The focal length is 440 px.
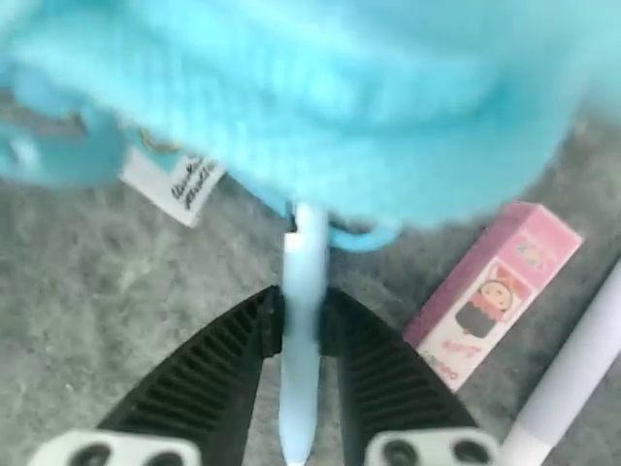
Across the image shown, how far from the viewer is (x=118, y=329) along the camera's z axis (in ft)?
0.423

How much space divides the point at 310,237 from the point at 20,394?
0.332ft

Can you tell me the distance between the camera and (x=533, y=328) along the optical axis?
12.8 centimetres

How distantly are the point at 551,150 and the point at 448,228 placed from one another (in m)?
0.035

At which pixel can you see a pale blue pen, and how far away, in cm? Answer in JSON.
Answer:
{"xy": [303, 252], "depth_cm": 12.1}

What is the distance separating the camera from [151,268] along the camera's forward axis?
0.126m

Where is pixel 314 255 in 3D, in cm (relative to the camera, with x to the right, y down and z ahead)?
(-0.1, 0.6, 12.2)

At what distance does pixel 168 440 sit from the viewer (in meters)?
0.076

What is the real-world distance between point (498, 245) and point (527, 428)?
60 mm

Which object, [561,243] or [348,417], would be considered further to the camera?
[561,243]

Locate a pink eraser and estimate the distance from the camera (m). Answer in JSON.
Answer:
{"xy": [490, 292], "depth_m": 0.115}

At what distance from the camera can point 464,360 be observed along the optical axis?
0.388 feet

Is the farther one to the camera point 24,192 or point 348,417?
point 24,192

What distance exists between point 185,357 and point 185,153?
2.07 inches

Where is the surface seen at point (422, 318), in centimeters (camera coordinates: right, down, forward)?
(3.0, 2.4, 12.5)

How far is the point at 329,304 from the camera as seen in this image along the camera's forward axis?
12.0 cm

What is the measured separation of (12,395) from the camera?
0.435 feet

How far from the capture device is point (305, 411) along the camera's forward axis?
129 millimetres
